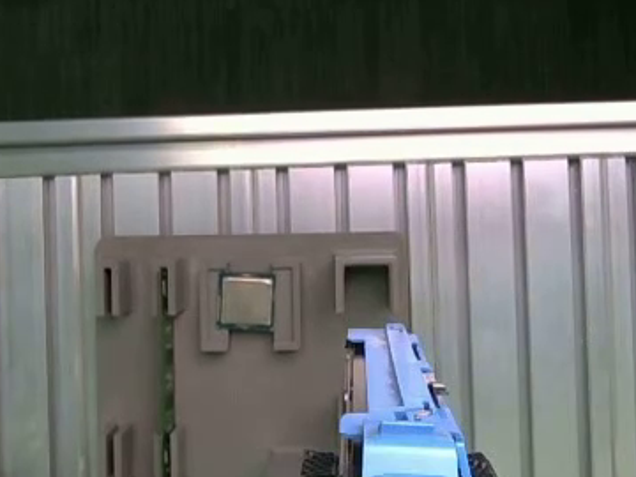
### Depth of point (227,242) from the viewer?
467 millimetres.

### Depth of the square chip at (244,301) from the viewer?
457 millimetres.

### Depth of the grey fixture at (145,426) from the viewer?
475 millimetres.

